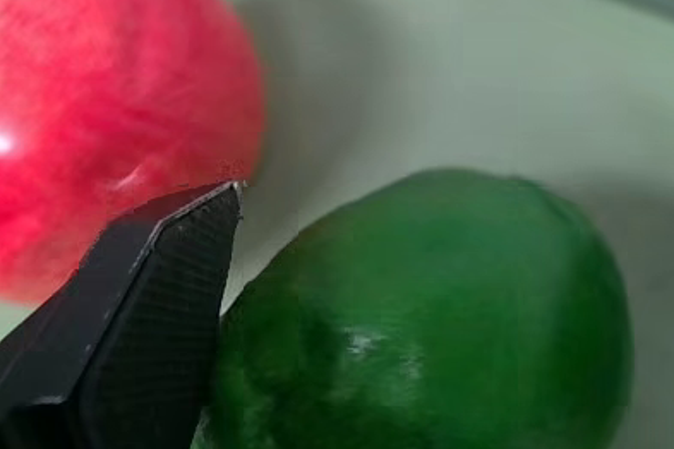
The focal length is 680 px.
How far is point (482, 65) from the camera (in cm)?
15.5
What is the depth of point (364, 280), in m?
0.085
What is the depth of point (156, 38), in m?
0.116
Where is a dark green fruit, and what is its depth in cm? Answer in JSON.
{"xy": [409, 372], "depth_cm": 7.9}
